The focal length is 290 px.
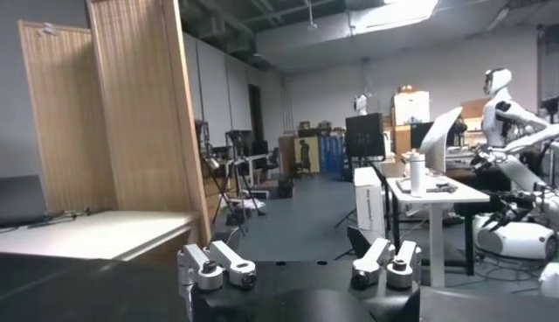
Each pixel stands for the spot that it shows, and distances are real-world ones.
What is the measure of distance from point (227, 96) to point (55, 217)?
6749 mm

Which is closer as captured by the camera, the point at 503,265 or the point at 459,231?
the point at 503,265

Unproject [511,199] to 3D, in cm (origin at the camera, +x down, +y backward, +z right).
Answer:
(14.7, -129.0, 104.4)

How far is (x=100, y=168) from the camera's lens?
2.109 meters

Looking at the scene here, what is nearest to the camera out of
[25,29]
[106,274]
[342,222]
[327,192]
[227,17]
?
[106,274]

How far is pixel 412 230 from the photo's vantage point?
3.202 m

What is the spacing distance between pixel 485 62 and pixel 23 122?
9.813m

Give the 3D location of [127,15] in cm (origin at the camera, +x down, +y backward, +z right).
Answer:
(-91.3, -172.7, -93.1)

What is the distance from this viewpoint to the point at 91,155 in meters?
2.104

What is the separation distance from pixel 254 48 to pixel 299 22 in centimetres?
133.2

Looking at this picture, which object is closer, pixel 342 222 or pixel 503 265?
pixel 503 265

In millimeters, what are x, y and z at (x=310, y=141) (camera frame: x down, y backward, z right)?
(-740, -8521, 878)

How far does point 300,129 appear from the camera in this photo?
8851mm

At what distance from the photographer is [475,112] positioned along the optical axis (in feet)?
23.082

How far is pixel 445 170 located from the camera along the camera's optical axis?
218.4cm

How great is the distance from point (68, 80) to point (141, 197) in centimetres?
109.3

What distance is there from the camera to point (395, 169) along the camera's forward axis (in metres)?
2.274

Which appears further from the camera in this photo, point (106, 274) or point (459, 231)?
point (459, 231)

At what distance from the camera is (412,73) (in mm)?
8088

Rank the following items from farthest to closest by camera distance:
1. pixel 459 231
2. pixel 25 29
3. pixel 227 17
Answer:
pixel 227 17, pixel 459 231, pixel 25 29

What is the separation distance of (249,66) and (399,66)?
4468 millimetres

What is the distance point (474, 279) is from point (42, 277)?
8.085ft

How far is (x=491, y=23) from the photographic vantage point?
698.6cm
